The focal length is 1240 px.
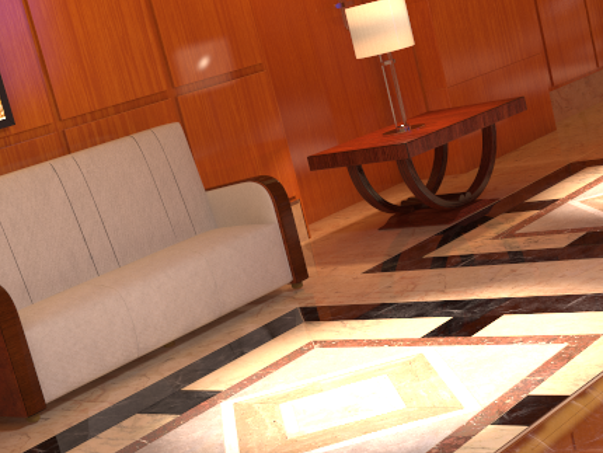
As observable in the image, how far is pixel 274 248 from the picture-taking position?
6.04 meters

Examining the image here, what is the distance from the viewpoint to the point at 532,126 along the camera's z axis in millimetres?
9197

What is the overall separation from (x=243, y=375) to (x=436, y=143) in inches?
89.1

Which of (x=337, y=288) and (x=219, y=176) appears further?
(x=219, y=176)

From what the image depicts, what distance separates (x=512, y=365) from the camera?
4.19m

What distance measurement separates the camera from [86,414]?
491 cm

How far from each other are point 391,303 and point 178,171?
1.40 metres

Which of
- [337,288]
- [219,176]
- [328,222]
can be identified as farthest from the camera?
[328,222]

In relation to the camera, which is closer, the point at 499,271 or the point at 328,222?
the point at 499,271

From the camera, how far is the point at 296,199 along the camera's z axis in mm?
7416

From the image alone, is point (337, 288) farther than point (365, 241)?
No

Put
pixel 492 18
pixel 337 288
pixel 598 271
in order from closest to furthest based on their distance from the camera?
pixel 598 271 < pixel 337 288 < pixel 492 18

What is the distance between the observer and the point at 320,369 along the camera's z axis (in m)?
4.72

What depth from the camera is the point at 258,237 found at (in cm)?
597

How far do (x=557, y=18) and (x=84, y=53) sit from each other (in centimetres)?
484

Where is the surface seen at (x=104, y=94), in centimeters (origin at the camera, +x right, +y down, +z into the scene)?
(-100, -67, 634)

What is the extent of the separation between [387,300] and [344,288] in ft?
1.61

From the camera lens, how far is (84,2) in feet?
20.7

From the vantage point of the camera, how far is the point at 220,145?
694 centimetres

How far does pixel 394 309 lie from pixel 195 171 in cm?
150

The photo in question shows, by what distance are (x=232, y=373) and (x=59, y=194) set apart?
51.4 inches

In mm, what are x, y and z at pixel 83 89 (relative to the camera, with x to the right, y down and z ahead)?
(-1086, -683, 6245)

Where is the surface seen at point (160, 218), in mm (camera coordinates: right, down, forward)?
(-684, -40, 6055)
